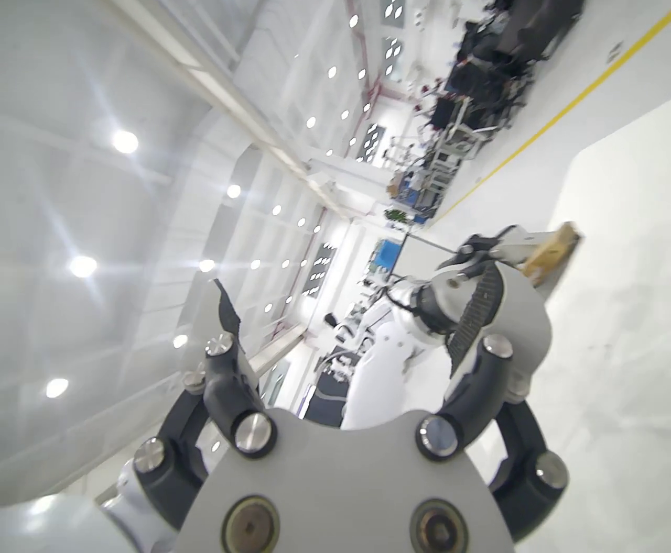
[INFO] the lock at [551, 250] distance to camera (m): 0.15
[INFO] nearest to cam (the point at [300, 489]|the point at [67, 280]): point at [300, 489]
[INFO] depth to the point at [95, 323] (m): 2.60
[INFO] the point at [89, 67] depth estimate (m): 1.80
[INFO] Distance (the point at [89, 67], the lock at [551, 250]) (m): 3.16
[INFO] Euclidean the point at [67, 280]–the point at [345, 252] (m): 5.07
